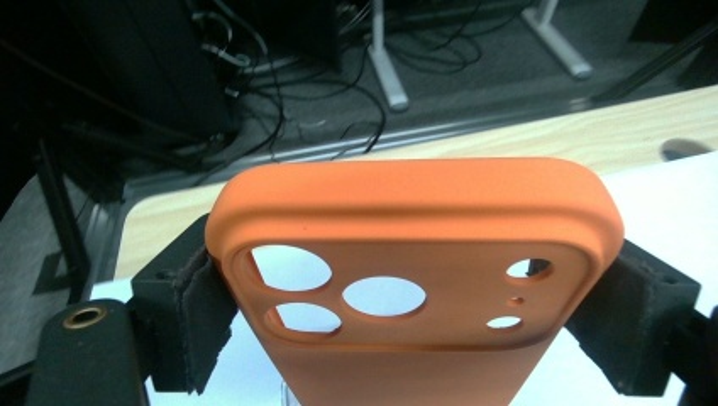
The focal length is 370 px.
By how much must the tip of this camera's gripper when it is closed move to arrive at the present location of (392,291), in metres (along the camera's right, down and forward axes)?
(0.015, 0.059, 0.164)

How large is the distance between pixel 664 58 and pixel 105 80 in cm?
180.4

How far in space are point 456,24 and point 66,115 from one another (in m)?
1.55

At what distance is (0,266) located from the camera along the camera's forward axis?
112.4 cm

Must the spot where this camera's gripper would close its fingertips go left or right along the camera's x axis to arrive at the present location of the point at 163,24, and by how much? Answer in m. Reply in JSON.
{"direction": "left", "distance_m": 0.540}

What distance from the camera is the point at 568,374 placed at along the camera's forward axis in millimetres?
239

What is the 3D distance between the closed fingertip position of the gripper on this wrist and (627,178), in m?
0.31

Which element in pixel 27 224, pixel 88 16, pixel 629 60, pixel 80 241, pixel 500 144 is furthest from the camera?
pixel 629 60

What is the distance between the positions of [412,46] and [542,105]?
612 millimetres

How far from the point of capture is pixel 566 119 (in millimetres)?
400

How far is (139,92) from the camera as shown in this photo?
43.85 inches

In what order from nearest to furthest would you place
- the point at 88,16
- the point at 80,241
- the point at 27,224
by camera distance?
1. the point at 88,16
2. the point at 80,241
3. the point at 27,224

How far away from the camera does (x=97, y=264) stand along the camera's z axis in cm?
113.0

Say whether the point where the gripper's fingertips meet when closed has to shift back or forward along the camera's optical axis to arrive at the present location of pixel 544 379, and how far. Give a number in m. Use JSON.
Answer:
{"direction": "forward", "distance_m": 0.125}

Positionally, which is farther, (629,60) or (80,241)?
(629,60)

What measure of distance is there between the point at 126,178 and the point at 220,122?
396mm

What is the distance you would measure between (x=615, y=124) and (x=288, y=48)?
1.46m

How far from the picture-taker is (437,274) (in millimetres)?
65

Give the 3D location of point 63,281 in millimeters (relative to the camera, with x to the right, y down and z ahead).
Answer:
(-887, 235, 1093)

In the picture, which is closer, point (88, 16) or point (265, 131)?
point (88, 16)

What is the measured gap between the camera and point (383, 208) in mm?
58

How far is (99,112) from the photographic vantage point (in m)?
1.12

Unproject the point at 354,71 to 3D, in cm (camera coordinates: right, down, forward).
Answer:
(-1.9, -56.0, 156.1)

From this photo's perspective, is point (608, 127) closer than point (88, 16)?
Yes

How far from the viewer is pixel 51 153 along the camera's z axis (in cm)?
100.4

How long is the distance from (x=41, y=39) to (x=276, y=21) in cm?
80.3

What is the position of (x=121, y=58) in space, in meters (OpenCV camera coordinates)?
(-0.667, -0.407, 1.021)
